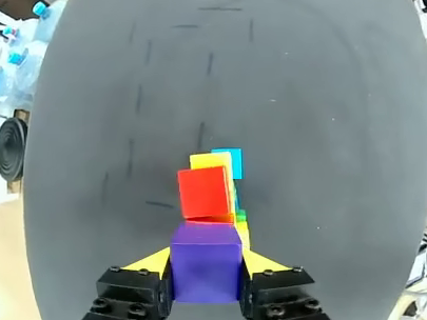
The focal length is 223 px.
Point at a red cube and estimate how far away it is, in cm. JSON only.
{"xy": [205, 194], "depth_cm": 13.6}
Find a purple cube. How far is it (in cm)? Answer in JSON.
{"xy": [205, 261], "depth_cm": 9.5}
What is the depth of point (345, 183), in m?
0.233
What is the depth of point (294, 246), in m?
0.243
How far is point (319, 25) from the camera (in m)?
0.230
